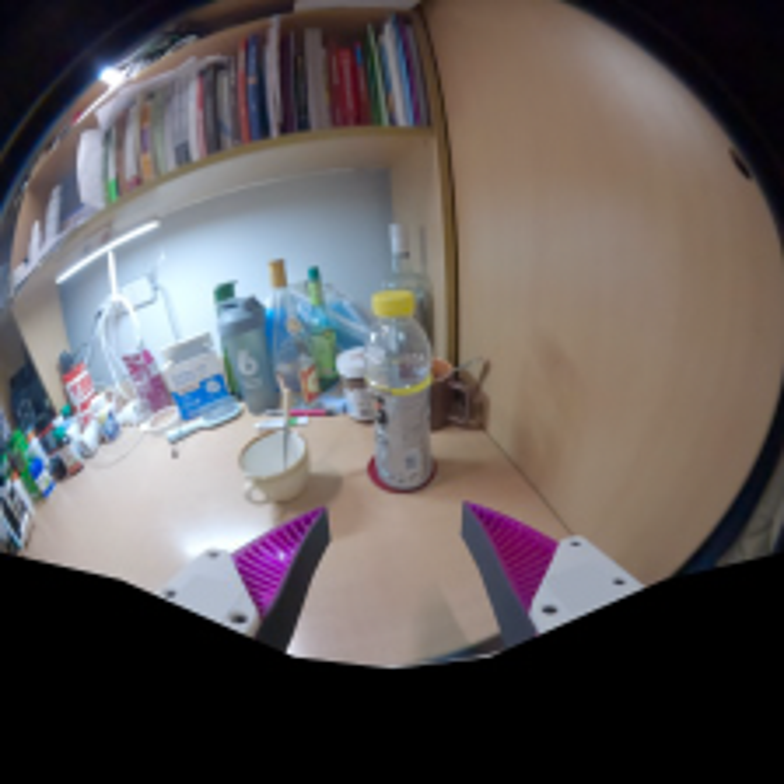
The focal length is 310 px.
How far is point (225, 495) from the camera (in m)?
0.377
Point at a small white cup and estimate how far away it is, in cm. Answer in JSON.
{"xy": [260, 460], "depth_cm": 39.0}
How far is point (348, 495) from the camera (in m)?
0.383
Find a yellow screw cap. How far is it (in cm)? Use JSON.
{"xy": [397, 302], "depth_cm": 29.3}
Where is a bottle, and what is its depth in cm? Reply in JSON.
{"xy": [397, 348], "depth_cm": 30.1}
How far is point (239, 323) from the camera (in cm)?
46.9
